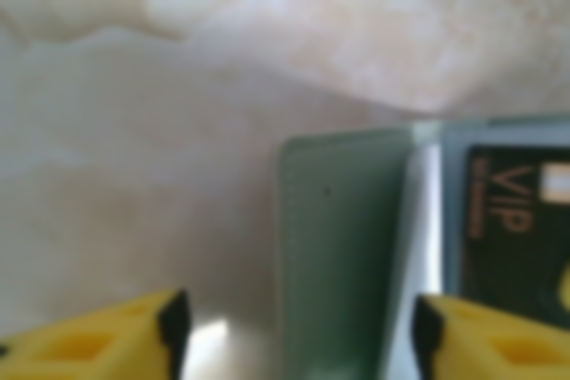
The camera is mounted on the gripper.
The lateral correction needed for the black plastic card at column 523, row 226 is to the right.
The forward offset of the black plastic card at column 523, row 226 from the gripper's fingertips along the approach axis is 2.3 cm.
